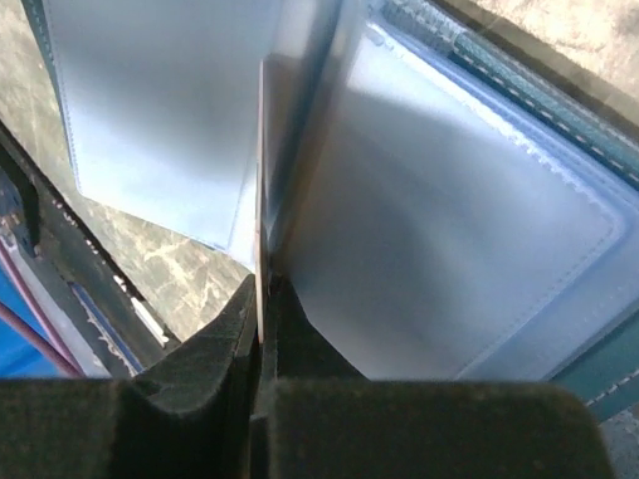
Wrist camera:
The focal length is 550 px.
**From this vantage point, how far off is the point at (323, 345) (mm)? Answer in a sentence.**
Its depth is about 95 mm.

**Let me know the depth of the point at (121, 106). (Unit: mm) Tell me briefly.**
Close to 134 mm.

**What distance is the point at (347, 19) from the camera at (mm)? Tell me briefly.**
Roughly 101 mm.

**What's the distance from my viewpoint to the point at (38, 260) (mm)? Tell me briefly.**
About 375 mm from the camera.

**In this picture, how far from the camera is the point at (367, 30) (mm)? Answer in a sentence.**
It's roughly 100 mm from the lens.

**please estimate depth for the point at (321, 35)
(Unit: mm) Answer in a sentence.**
I'd estimate 106 mm.

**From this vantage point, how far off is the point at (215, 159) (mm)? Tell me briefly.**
Depth: 139 mm.

